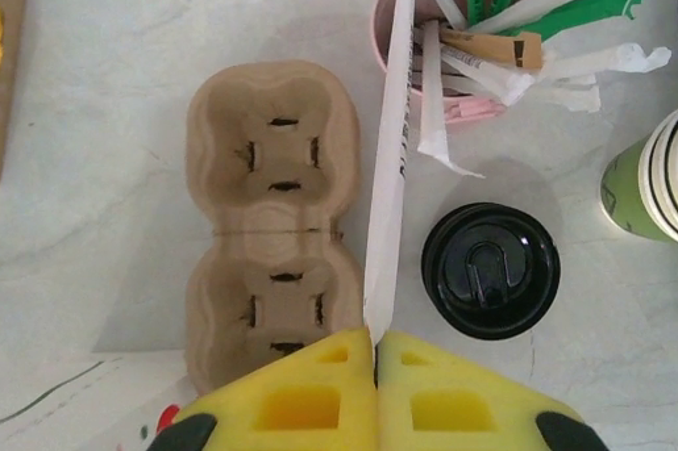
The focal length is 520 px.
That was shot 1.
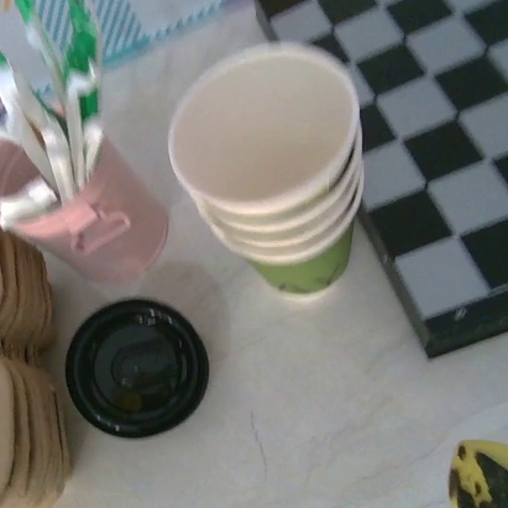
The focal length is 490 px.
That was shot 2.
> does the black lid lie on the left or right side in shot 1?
right
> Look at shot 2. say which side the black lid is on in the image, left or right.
left
